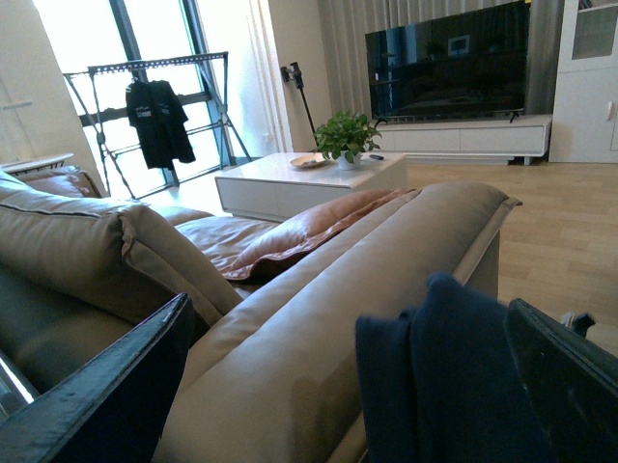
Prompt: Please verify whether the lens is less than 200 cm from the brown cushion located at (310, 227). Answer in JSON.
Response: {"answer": true}

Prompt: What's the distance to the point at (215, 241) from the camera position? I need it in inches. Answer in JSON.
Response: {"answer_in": 61.8}

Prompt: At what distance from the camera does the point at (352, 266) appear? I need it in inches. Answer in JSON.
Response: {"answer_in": 25.4}

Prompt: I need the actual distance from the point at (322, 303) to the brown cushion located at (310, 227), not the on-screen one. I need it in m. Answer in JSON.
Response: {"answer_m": 0.456}

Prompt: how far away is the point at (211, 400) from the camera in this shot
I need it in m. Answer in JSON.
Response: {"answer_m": 0.419}

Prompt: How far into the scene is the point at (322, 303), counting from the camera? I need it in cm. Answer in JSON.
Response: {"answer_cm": 55.5}

